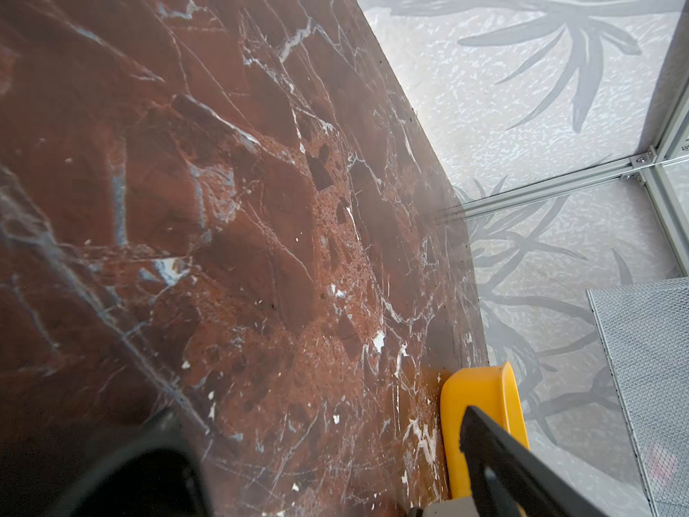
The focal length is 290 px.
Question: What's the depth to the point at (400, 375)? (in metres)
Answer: 0.261 metres

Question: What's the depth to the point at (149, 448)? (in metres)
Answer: 0.074 metres

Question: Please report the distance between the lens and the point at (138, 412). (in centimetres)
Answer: 8.5 centimetres

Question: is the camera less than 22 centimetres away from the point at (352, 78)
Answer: no

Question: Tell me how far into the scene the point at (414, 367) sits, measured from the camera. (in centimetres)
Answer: 29.2 centimetres

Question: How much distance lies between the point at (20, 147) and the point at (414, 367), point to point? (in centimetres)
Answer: 29.9 centimetres

